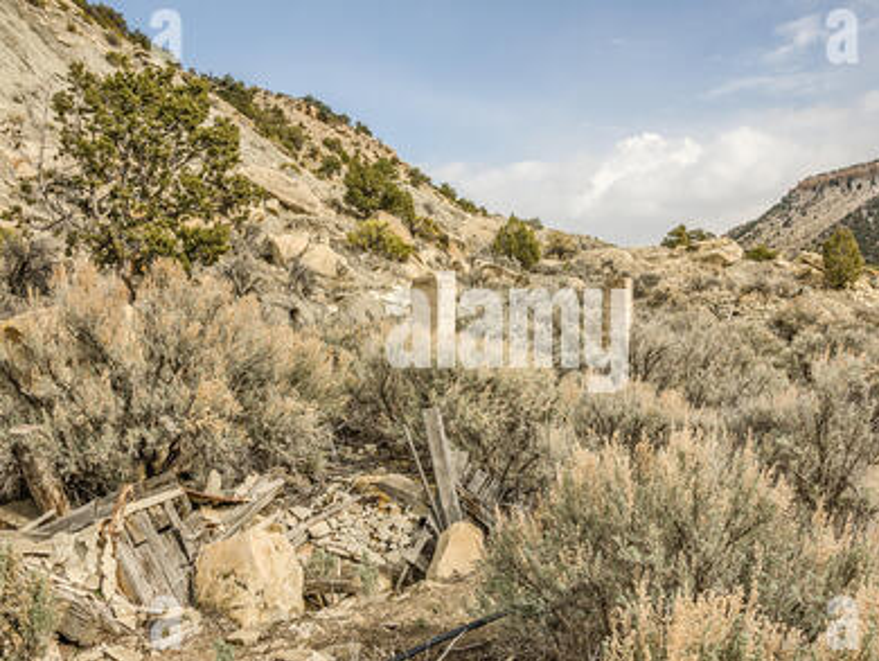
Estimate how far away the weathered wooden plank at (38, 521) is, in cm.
392.2
